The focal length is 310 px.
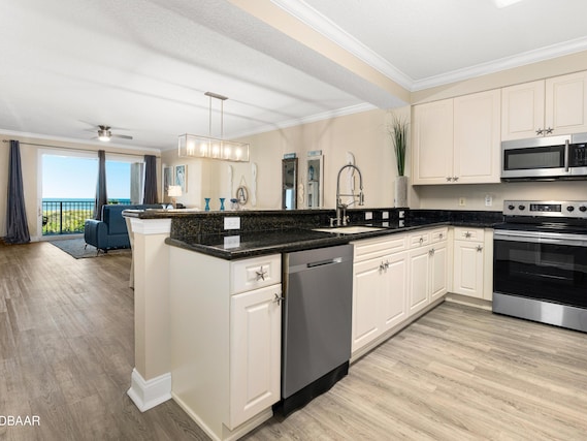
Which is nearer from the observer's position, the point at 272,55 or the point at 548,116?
the point at 272,55

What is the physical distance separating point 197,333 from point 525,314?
307 cm

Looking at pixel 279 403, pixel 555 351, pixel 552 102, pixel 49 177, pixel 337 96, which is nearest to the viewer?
pixel 279 403

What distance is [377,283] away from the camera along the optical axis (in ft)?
7.51

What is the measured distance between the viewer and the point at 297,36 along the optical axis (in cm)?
233

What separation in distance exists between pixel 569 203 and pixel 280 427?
10.6 ft

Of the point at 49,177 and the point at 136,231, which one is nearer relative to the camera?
the point at 136,231

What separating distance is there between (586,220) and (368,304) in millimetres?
2374

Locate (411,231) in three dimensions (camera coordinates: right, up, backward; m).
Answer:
(1.01, -0.10, -2.72)

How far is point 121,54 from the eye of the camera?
3158 mm

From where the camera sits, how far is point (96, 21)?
101 inches

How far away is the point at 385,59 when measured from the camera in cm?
319

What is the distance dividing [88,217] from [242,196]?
5547 millimetres

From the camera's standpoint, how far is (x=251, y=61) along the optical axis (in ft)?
10.8

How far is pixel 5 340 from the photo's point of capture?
239cm

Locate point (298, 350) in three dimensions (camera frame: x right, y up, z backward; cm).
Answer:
(2, -69, -165)

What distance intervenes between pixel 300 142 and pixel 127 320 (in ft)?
13.1

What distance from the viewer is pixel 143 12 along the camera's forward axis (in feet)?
8.04

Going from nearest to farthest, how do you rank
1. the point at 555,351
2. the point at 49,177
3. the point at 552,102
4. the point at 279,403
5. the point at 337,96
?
the point at 279,403
the point at 555,351
the point at 552,102
the point at 337,96
the point at 49,177

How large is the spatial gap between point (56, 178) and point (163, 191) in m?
2.75

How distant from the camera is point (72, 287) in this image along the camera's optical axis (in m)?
3.82

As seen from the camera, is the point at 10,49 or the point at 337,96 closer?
the point at 10,49

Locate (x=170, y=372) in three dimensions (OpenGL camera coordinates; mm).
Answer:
(-721, -888, -1811)
